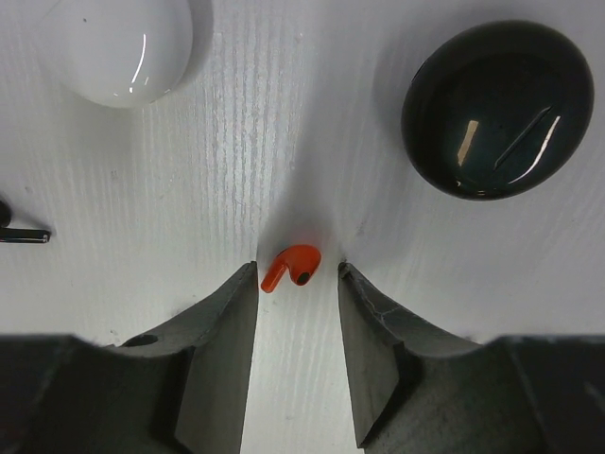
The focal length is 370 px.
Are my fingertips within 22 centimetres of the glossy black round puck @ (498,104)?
Yes.
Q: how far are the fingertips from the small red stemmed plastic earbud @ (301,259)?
Roughly 0.5 centimetres.
